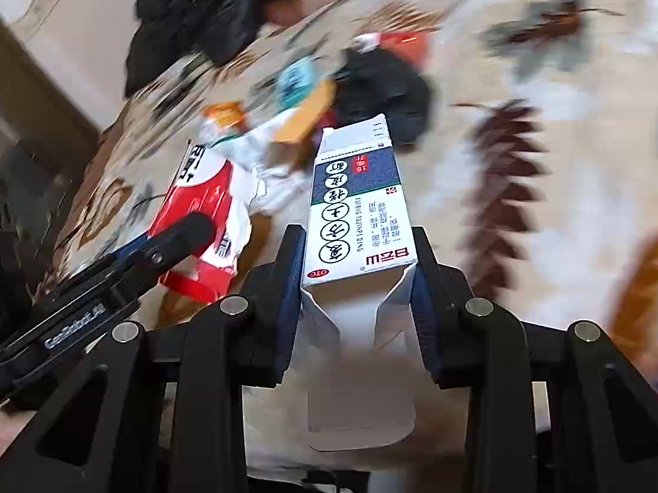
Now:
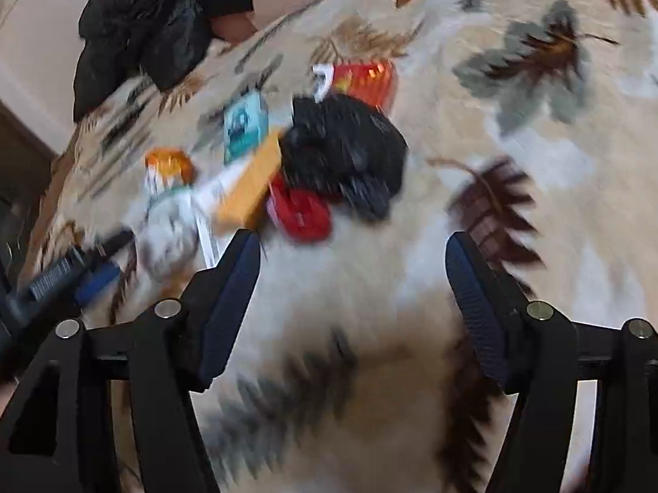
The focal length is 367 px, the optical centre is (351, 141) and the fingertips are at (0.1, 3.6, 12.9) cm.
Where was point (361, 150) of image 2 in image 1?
[399, 90]
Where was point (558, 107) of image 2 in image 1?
[565, 62]
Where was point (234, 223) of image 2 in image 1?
[287, 145]
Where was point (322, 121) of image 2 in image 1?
[369, 65]
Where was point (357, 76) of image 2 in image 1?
[397, 41]
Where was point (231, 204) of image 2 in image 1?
[285, 134]
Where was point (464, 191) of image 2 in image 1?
[481, 124]
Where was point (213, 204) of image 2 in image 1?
[267, 137]
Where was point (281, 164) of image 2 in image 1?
[331, 101]
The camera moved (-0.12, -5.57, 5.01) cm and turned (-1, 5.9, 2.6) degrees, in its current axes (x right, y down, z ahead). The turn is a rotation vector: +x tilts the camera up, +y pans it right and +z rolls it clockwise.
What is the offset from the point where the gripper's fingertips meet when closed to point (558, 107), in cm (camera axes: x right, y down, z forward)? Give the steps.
In image 1: (565, 62)
Lens distortion: too large to triangulate
Estimated depth: about 23.9 cm
Right of the camera: about 15.2 cm
Down from the camera: about -2.5 cm
From the fingertips = (right, down, depth) - fingertips = (15.2, -2.5, 23.9) - (0.1, 3.6, 12.9) = (15.1, -6.1, 11.0) cm
Between the fingers? no
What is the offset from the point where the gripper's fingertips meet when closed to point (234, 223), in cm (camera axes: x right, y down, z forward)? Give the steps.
In image 1: (287, 145)
Lens distortion: small
With the camera's turn undone = (287, 145) rotated by (1, -5.9, -2.6) degrees = (247, 142)
Shift in y = 142 - 223 = -81 px
Pixels from centre = 142 - 141 = 1 px
Depth = (focal length * move down - pixels from centre * move ahead) / shift = (367 * (-5.57) - 1 * 5.01) / (-81) = (-2044.19 - 5.01) / (-81) = -2049.2 / (-81) = 25.3 cm
Right of the camera: about -8.6 cm
Down from the camera: about 6.0 cm
From the fingertips = (right, down, depth) - fingertips = (-8.6, 6.0, 25.3) - (0.1, 3.6, 12.9) = (-8.7, 2.4, 12.4) cm
Between the fingers? no
